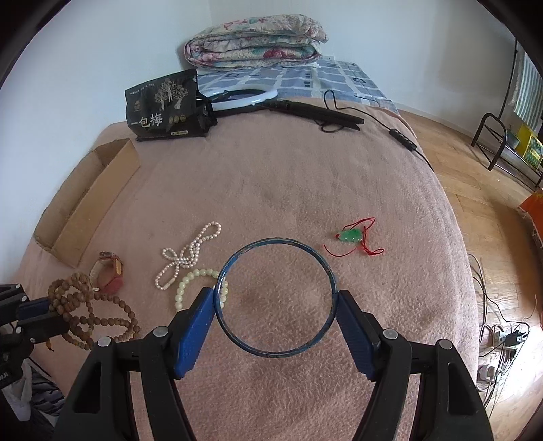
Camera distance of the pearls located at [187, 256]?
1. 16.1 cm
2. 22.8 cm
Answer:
2.
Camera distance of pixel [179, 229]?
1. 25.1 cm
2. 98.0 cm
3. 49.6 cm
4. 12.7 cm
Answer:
1.
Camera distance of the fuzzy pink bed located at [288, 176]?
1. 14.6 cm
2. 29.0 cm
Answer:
2.
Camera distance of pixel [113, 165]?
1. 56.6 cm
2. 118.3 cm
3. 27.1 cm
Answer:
3.
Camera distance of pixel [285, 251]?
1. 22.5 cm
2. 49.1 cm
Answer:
1.
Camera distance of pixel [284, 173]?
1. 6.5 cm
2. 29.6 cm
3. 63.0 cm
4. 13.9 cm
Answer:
2.
